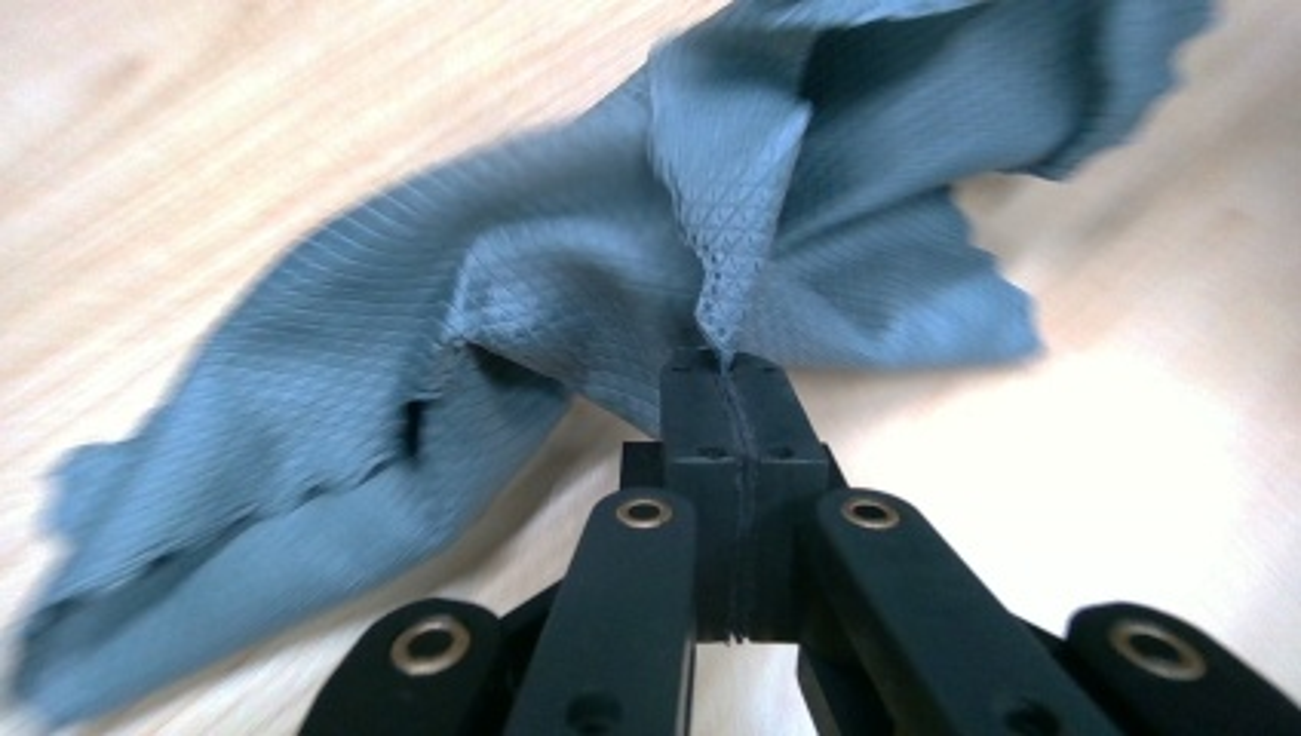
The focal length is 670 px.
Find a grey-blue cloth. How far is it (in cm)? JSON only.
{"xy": [728, 216], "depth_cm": 9.4}
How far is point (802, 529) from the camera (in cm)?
7.7
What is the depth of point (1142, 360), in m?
0.155
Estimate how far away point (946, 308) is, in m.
0.133
